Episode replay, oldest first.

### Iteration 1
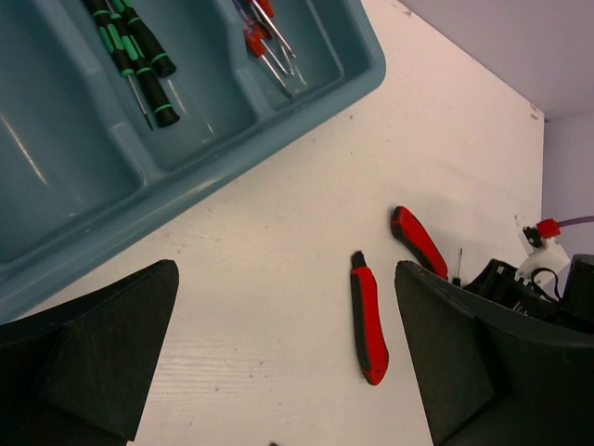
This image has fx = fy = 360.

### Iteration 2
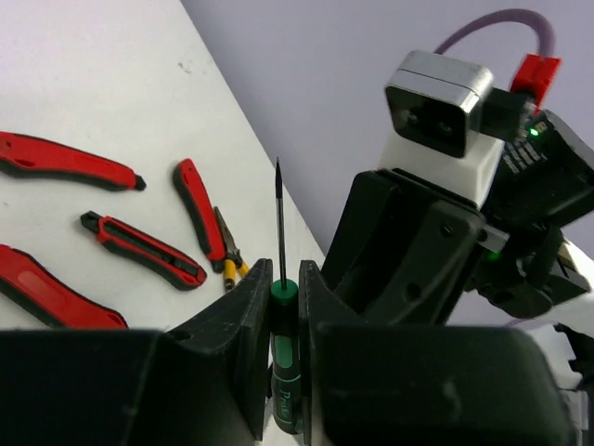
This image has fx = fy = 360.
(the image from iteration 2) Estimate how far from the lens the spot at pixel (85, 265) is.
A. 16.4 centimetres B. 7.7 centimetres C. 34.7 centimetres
C. 34.7 centimetres

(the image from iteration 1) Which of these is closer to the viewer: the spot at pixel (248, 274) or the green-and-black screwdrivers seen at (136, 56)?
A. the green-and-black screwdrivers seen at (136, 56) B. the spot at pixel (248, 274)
A. the green-and-black screwdrivers seen at (136, 56)

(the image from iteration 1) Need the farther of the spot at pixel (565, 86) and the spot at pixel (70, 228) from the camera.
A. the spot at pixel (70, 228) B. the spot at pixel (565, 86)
B. the spot at pixel (565, 86)

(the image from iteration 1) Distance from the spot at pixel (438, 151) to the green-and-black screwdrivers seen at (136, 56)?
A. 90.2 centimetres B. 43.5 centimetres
B. 43.5 centimetres

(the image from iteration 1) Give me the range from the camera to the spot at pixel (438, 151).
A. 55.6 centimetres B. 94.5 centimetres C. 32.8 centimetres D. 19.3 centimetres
A. 55.6 centimetres

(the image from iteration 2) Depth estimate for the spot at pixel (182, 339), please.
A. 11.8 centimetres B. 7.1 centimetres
B. 7.1 centimetres

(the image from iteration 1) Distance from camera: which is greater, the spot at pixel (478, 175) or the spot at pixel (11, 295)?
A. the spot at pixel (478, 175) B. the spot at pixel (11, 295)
A. the spot at pixel (478, 175)

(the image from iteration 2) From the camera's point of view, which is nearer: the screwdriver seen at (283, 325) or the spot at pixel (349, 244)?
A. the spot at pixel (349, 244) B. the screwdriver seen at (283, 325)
B. the screwdriver seen at (283, 325)

